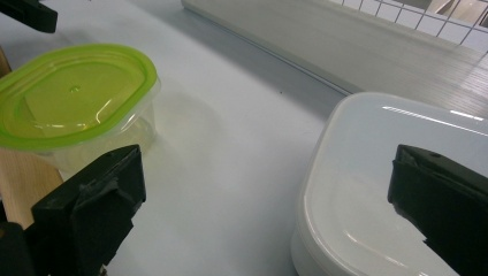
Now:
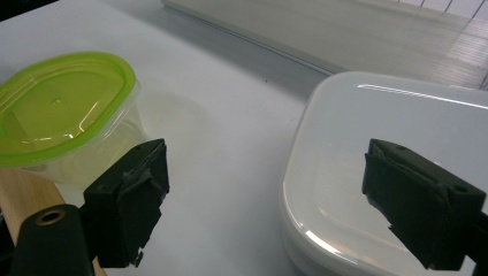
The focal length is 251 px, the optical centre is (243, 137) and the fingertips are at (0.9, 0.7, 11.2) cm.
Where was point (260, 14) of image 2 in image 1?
[279, 26]
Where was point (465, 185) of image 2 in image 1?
out of view
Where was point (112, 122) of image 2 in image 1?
[129, 117]
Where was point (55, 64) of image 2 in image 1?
[77, 53]
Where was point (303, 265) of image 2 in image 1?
out of view
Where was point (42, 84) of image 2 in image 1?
[61, 71]
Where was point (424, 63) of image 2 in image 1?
[439, 92]
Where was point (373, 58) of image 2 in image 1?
[390, 81]
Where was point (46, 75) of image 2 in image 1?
[67, 62]
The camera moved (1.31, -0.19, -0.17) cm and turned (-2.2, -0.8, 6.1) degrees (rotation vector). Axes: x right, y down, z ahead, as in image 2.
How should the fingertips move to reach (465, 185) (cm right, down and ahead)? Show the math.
Match in image 1: out of view, so can't triangulate
Depth by eye ≈ 6.4 cm
Right of the camera = (x − centre x) × depth / focal length = (465 − 243) × 6.4 / 251 = 5.7 cm
Down from the camera = (y − centre y) × depth / focal length = (185 − 137) × 6.4 / 251 = 1.2 cm
From the fingertips = (right, down, depth) − fingertips = (5.7, 1.2, 6.4) − (0.9, 0.7, 11.2) = (4.8, 0.5, -4.8) cm
Between the fingers? maybe
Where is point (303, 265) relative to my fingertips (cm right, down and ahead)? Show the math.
Match in image 1: out of view, so can't triangulate
Depth by eye ≈ 14.2 cm
Right of the camera = (x − centre x) × depth / focal length = (303 − 243) × 14.2 / 251 = 3.4 cm
Down from the camera = (y − centre y) × depth / focal length = (265 − 137) × 14.2 / 251 = 7.2 cm
From the fingertips = (right, down, depth) − fingertips = (3.4, 7.2, 14.2) − (0.9, 0.7, 11.2) = (2.5, 6.5, 3.0) cm
Between the fingers? no
